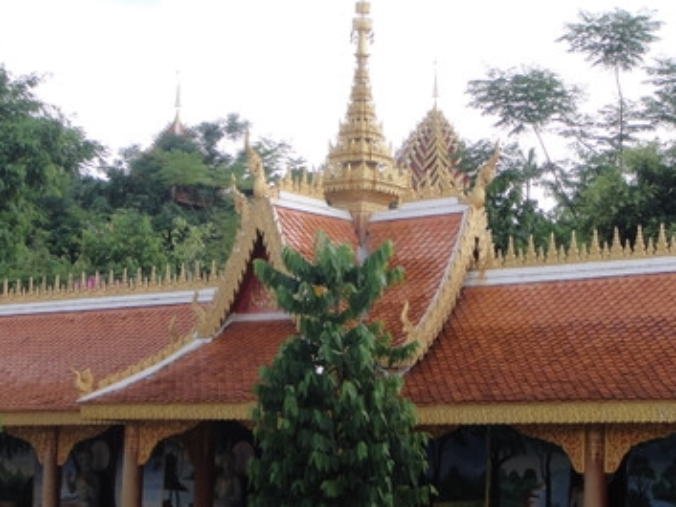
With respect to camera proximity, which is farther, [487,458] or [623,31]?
[623,31]

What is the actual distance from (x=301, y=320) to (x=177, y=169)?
44227 mm

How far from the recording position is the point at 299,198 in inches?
875

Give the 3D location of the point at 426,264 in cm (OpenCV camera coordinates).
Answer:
(128, 17, 2101)

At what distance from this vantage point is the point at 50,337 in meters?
26.0

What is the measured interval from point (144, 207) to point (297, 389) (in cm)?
4485

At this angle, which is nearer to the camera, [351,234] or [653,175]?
[351,234]

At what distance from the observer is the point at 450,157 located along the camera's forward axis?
113ft

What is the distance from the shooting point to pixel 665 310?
728 inches

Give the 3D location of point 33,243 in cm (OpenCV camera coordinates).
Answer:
(-1033, -32, 4963)

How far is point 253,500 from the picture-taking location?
13890 millimetres

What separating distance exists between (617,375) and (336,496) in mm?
5149

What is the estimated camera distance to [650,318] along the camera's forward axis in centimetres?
1842

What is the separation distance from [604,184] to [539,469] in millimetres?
16161

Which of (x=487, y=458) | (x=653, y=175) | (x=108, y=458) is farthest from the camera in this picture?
(x=653, y=175)

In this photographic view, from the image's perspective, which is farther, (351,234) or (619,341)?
(351,234)

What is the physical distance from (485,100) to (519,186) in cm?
514

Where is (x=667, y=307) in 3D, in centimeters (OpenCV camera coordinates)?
(424, 69, 1857)

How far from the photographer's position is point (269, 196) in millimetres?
21608

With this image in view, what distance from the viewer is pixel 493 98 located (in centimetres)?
4476

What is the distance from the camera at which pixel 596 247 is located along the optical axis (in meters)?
20.2

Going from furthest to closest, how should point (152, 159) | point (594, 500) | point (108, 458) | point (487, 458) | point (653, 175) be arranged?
point (152, 159)
point (653, 175)
point (108, 458)
point (487, 458)
point (594, 500)

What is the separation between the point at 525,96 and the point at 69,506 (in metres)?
23.9
